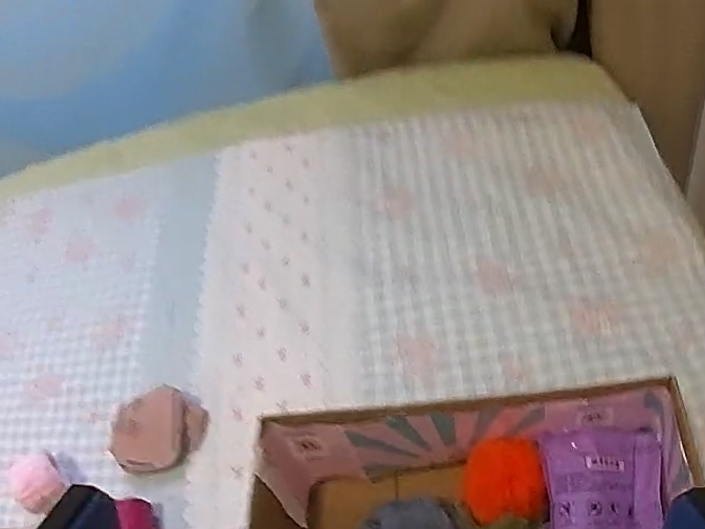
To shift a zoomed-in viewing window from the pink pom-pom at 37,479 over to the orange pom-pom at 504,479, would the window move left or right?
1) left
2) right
2) right
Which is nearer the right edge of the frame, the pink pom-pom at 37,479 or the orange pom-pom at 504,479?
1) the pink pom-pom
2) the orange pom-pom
2) the orange pom-pom
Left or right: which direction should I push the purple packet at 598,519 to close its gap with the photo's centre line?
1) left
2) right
1) left
